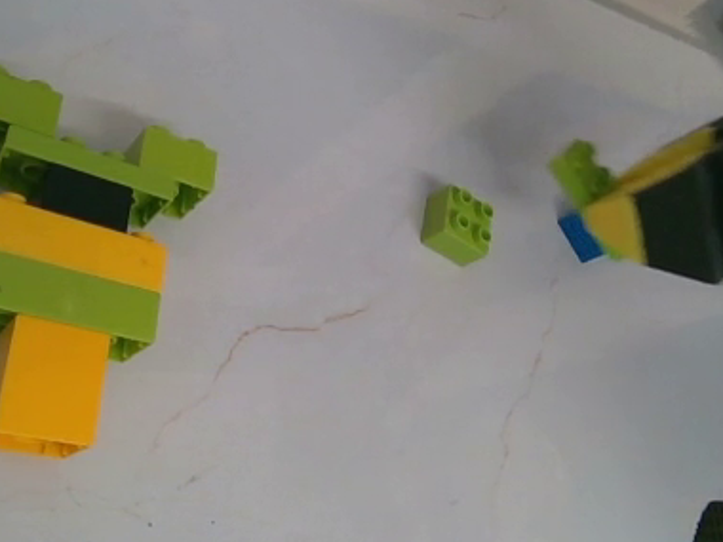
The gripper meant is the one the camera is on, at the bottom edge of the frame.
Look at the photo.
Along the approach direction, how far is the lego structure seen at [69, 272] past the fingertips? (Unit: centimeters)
roughly 15 cm
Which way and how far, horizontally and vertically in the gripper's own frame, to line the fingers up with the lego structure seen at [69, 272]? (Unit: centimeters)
8 cm to the left, then 4 cm down
